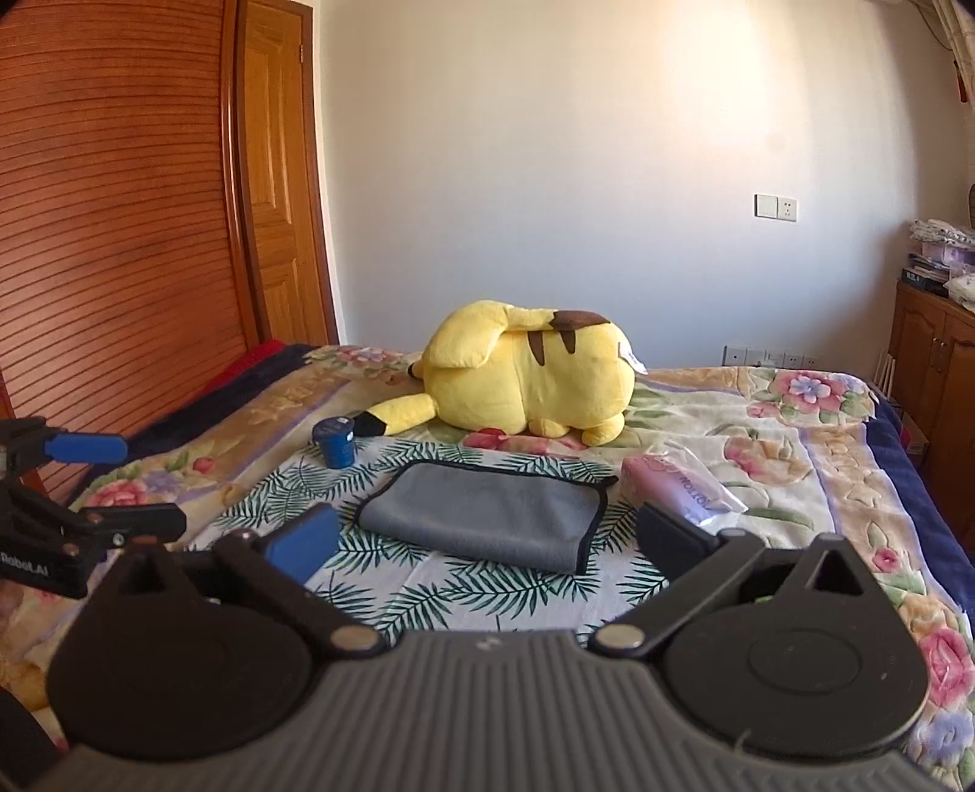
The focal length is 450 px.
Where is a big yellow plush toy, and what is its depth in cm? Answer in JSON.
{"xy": [503, 367], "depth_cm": 76.8}
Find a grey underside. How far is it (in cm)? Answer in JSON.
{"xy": [509, 518], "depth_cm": 54.1}
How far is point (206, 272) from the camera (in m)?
0.86
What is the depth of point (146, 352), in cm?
73.2
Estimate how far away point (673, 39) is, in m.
1.15
